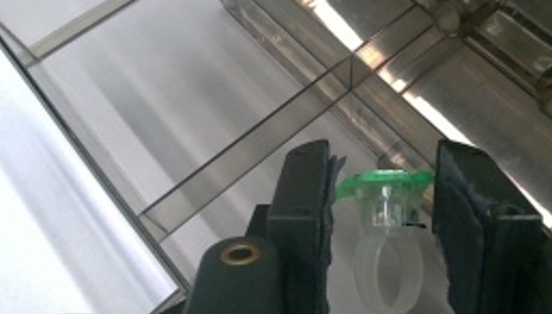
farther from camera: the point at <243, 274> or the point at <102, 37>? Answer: point at <102, 37>
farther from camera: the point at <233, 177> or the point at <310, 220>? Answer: point at <233, 177>
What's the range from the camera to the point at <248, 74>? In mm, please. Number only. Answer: 185
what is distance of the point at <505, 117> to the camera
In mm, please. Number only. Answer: 167
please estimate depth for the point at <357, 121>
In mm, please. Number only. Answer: 171
